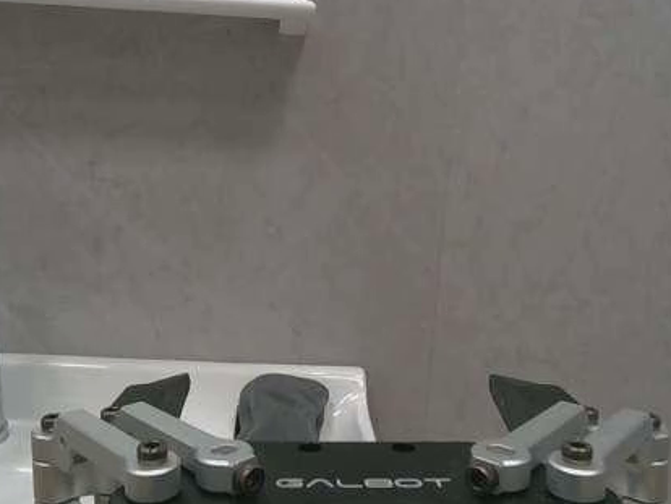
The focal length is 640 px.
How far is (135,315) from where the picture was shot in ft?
2.289

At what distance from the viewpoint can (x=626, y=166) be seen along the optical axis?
0.718 meters

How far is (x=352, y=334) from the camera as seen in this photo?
0.726 metres

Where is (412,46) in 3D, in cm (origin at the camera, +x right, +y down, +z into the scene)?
(8.1, -21.9, 67.1)

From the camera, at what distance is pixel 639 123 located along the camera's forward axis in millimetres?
710

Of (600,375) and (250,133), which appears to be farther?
(600,375)

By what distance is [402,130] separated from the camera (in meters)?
0.688

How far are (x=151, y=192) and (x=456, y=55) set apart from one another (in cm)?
35.8

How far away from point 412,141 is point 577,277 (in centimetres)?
25.0

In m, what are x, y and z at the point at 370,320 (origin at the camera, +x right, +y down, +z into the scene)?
(0.039, 0.077, 0.725)

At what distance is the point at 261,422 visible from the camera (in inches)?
23.98

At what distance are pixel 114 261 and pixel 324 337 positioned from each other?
0.817ft

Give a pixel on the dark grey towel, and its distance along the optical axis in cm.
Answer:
[277,409], 62.6 cm

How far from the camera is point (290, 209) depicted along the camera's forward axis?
27.25 inches

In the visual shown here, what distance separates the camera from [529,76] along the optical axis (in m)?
0.689

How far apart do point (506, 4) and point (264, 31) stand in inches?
10.14
